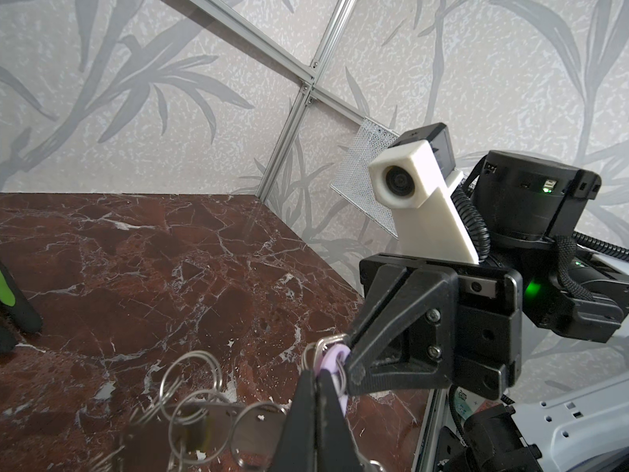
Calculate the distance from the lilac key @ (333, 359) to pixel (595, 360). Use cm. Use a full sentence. Measured in 3D, the distance from the lilac key @ (333, 359) to pixel (595, 360) is 72.3 centimetres.
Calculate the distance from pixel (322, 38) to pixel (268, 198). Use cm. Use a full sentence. Measured in 3D, the distance from pixel (322, 38) to pixel (268, 198) is 47.9 centimetres.
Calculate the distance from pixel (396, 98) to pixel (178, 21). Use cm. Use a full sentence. Measured in 3D, the distance from pixel (396, 98) to pixel (178, 21) is 50.9 centimetres.
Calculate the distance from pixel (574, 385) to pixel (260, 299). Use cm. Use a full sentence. Measured in 3D, the distance from pixel (574, 385) to pixel (260, 299) is 68.4 centimetres.
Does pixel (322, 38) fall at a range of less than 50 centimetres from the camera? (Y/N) N
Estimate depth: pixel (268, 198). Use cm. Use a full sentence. The distance between the camera and pixel (268, 198) comes out to 93.7 centimetres.
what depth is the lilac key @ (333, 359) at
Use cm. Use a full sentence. The lilac key @ (333, 359) has a depth from the camera of 12.5 centimetres.
